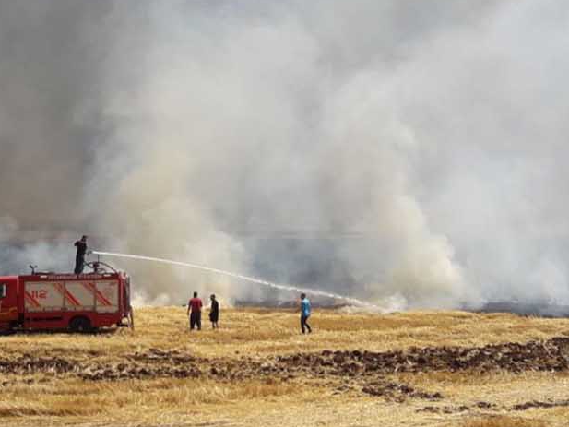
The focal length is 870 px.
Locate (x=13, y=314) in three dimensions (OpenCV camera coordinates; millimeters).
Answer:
(-13030, 4913, 40627)

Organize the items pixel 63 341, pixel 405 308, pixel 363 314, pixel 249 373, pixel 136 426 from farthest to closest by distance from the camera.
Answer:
pixel 405 308, pixel 363 314, pixel 63 341, pixel 249 373, pixel 136 426

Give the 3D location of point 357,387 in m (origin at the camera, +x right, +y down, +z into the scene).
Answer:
(2.12, 5.27, 27.03)

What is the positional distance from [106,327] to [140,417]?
70.9ft

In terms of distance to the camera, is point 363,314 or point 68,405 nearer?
point 68,405

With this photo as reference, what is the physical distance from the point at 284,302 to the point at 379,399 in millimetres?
54664

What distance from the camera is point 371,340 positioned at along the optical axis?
3988 cm

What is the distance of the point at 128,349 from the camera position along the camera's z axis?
116 ft

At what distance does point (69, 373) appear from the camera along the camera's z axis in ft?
93.7

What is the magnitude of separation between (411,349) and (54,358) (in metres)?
14.6

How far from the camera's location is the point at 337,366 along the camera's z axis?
104 feet

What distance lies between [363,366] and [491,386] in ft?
17.3

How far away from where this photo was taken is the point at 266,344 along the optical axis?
38102 millimetres

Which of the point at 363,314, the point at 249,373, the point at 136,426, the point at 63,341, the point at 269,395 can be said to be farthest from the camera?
the point at 363,314

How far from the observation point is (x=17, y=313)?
4065 centimetres

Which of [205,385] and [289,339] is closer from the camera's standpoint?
[205,385]

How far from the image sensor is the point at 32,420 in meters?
20.5

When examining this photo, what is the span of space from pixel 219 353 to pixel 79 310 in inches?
380

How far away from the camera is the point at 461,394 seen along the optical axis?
26.3 metres

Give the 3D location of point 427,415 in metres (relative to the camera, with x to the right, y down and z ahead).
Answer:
(3.41, 4.95, 22.20)

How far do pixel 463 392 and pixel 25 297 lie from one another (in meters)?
22.6

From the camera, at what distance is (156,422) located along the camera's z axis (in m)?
20.6

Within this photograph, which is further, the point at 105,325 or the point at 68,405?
the point at 105,325
